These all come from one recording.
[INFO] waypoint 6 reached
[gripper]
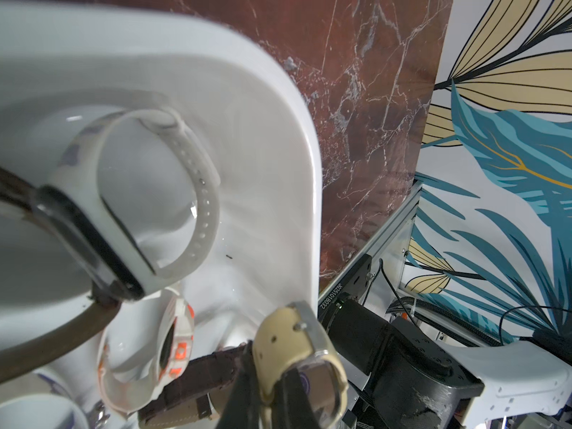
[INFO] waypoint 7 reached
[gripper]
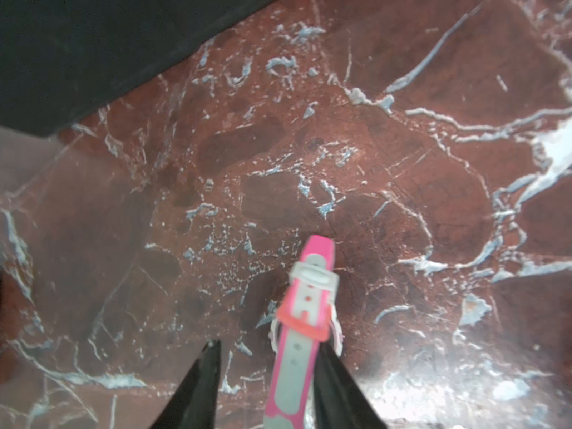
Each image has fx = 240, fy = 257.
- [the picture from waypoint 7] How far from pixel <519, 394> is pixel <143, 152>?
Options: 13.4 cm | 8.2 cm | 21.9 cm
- 21.9 cm
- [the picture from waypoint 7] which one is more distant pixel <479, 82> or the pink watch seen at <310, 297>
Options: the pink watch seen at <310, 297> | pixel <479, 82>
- pixel <479, 82>
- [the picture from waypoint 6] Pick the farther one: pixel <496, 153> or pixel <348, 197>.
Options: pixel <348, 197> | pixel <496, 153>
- pixel <496, 153>
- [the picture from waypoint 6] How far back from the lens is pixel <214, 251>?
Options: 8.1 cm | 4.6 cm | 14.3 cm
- 14.3 cm
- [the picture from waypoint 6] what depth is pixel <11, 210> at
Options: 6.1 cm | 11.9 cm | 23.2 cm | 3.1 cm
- 6.1 cm
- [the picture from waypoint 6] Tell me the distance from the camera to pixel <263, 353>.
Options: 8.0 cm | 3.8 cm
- 8.0 cm
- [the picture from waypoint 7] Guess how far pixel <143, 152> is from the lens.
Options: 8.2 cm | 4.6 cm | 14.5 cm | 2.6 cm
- 14.5 cm
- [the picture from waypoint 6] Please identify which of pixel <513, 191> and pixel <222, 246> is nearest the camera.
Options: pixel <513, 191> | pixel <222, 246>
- pixel <222, 246>
